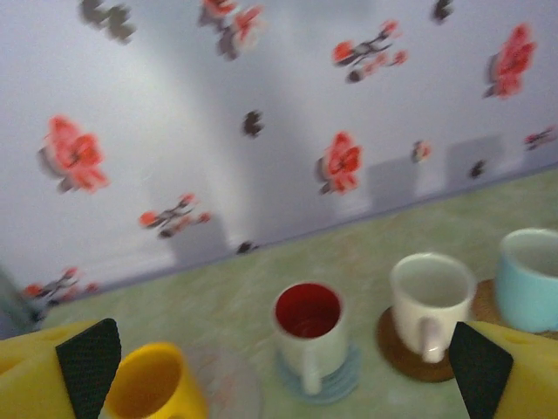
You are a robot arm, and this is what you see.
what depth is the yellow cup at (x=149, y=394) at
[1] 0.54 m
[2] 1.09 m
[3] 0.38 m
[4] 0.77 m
3

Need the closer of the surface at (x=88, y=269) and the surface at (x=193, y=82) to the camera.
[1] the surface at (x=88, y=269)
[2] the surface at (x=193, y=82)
2

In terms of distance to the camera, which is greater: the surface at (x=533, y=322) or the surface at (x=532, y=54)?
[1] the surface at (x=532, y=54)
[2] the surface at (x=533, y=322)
1

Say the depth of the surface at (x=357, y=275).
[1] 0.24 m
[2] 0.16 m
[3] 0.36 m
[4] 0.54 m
4

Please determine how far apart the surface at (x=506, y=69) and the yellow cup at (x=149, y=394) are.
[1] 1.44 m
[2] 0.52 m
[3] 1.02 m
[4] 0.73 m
4

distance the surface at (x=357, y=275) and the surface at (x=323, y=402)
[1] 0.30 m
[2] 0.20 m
2

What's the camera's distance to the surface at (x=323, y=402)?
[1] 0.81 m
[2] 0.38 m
2

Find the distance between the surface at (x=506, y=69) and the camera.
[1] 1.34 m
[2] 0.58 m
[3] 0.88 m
2

